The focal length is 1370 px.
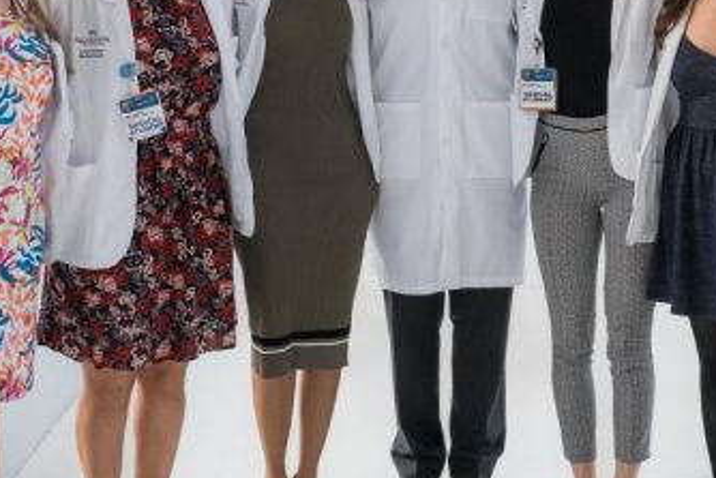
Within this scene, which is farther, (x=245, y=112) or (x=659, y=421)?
(x=659, y=421)

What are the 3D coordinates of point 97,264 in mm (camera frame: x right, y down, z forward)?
(-556, 53, 2971)

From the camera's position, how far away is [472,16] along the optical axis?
3412 mm

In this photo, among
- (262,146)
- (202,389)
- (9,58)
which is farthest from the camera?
(202,389)

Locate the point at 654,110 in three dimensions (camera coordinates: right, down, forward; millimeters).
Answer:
(682, -295, 3093)

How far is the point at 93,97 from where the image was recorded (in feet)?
9.78

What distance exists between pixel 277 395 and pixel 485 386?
0.57 m

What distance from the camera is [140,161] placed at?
307cm

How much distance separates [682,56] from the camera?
307 centimetres

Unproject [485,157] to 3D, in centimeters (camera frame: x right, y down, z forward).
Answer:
(33, -21, 346)

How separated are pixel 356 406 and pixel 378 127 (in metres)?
1.81

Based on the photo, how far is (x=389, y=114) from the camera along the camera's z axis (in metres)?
3.44

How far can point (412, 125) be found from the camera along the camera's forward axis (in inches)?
135

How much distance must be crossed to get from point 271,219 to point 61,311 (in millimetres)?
550

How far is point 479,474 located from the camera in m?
3.70

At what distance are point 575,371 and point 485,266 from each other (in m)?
0.35

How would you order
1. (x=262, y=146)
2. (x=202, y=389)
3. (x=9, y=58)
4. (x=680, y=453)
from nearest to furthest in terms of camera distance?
(x=9, y=58)
(x=262, y=146)
(x=680, y=453)
(x=202, y=389)

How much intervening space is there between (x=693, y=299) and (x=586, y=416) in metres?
0.54

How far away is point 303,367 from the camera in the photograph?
3492 millimetres

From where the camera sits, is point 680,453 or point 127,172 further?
point 680,453

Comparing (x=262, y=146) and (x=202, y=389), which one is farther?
(x=202, y=389)

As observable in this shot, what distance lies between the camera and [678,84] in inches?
121

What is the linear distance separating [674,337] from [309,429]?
2.88m
